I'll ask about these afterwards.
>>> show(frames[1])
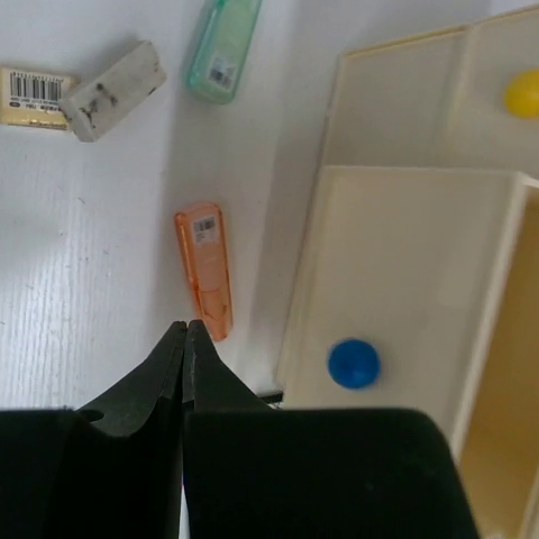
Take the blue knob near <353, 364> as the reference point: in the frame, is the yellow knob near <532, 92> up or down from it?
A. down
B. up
B
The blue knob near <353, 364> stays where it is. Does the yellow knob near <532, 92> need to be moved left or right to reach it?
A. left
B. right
A
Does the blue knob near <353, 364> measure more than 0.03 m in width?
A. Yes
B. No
B
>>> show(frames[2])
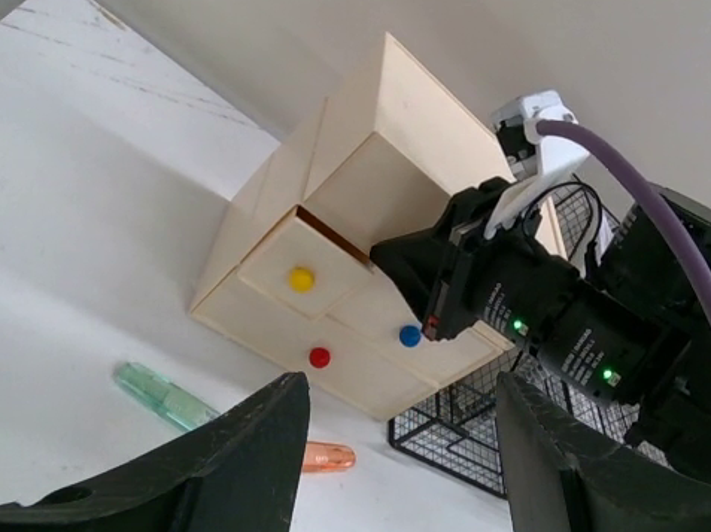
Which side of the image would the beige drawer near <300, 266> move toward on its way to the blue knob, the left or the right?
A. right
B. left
A
